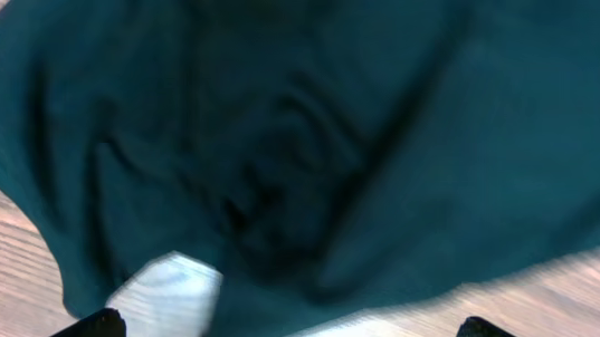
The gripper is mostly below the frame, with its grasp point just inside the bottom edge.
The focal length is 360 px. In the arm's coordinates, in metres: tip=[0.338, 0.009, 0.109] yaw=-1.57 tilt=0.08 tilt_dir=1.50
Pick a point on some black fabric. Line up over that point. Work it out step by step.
Black fabric: pixel (374, 150)
Spot straight below the gripper: (309, 172)
Error right in the picture ≈ 0.033 m
Error up in the picture ≈ 0.014 m
Picture right, in the arm's axes = (cos(yaw), sin(yaw)) = (cos(-1.57), sin(-1.57)) = (0.001, -1.000)
Picture up, in the arm's axes = (-sin(yaw), cos(yaw)) = (1.000, 0.001)
Move = error right · picture right + error up · picture up = 0.033 · (0.001, -1.000) + 0.014 · (1.000, 0.001) = (0.014, -0.033) m
New position = tip + move = (0.338, 0.009) + (0.014, -0.033) = (0.352, -0.024) m
Length of the move = √(0.014² + (-0.033)²) = 0.036 m
Lined up to begin with (within 0.02 m)? 0.036 ≥ 0.02, so no
